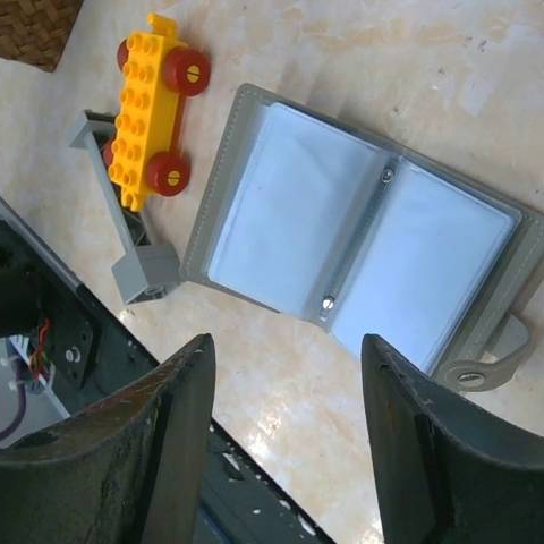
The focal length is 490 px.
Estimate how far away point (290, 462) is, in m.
0.30
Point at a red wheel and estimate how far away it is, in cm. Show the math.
Pixel: (186, 68)
Opposite edges: (163, 71), (210, 71)
Apparent size = 210 - 163 = 47 px
True size ≈ 2.8 cm
Depth = focal length · true size / apparent size = 490 · 2.8 / 47 = 29.2 cm
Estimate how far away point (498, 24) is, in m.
0.20
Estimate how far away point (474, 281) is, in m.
0.20
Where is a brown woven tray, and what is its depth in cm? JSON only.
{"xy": [9, 28], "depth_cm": 35.0}
